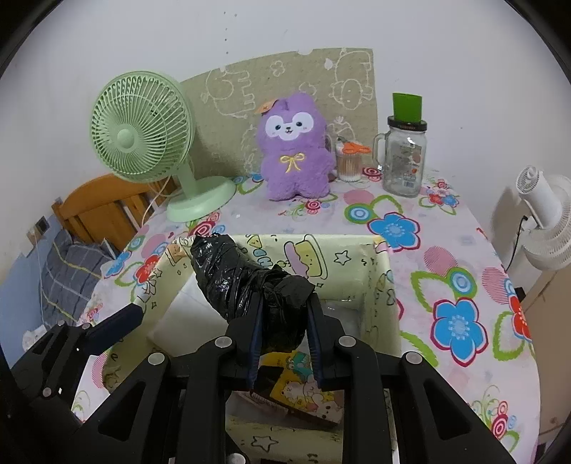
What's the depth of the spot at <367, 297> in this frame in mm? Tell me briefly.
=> 165mm or so.
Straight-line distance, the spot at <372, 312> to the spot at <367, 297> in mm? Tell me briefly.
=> It's about 27mm.
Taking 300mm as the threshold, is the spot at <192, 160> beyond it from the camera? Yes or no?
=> yes
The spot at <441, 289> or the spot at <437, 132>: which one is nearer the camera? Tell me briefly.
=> I'd say the spot at <441, 289>.
